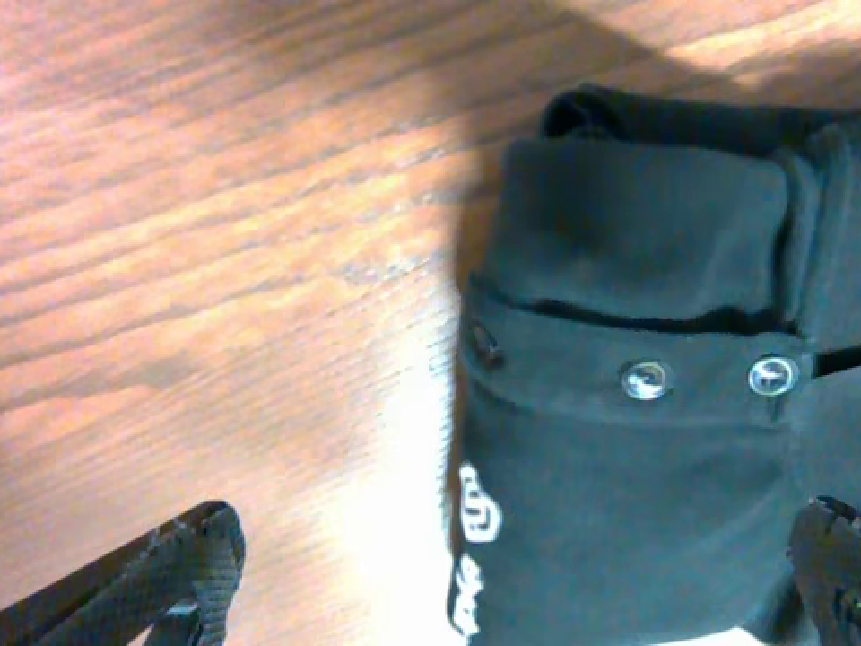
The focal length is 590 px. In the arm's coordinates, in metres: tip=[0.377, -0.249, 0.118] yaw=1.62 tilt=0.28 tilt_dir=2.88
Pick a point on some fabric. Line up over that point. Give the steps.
Fabric: at (727, 235)
Where the gripper would land: (493, 398)
Offset right in the picture ≈ 0.062 m
Offset up in the picture ≈ 0.045 m
Picture right, in the arm's axes = (cos(yaw), sin(yaw)) = (cos(1.62), sin(1.62)) = (-0.049, 0.999)
Picture up, in the arm's axes = (-sin(yaw), cos(yaw)) = (-0.999, -0.049)
Move = offset right * picture right + offset up * picture up = 0.062 * (-0.049, 0.999) + 0.045 * (-0.999, -0.049) = (-0.048, 0.060) m
New position = tip + move = (0.377, -0.249) + (-0.048, 0.060) = (0.329, -0.189) m
Distance to move = sqrt((-0.048)^2 + 0.060^2) = 0.077 m
Lined up before the move (within 0.02 m)? 0.077 >= 0.02, so no
